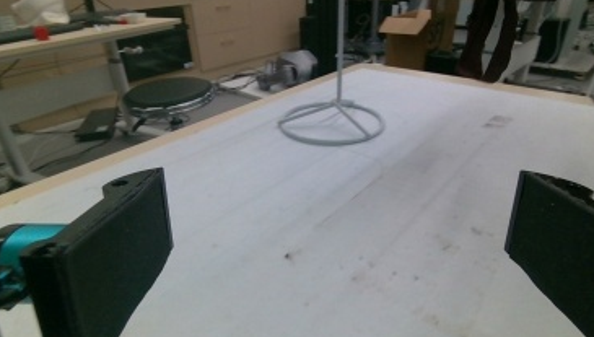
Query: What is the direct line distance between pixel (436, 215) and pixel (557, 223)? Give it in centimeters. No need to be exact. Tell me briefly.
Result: Taking depth into account, pixel (436, 215) and pixel (557, 223) are 22 cm apart.
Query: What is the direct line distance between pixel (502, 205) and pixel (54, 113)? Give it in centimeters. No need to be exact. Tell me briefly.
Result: Taking depth into account, pixel (502, 205) and pixel (54, 113) are 255 cm apart.
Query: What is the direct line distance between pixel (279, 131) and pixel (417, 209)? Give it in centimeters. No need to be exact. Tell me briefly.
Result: Taking depth into account, pixel (279, 131) and pixel (417, 209) are 22 cm apart.
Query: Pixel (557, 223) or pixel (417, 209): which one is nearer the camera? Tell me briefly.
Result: Measured from the camera, the closer of pixel (557, 223) and pixel (417, 209) is pixel (557, 223).
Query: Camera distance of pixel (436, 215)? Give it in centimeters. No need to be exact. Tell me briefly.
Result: Measured from the camera, pixel (436, 215) is 29 cm away.
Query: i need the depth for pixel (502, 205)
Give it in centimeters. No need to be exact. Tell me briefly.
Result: The camera sees pixel (502, 205) at a depth of 30 cm.
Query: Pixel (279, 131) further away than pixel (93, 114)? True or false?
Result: false
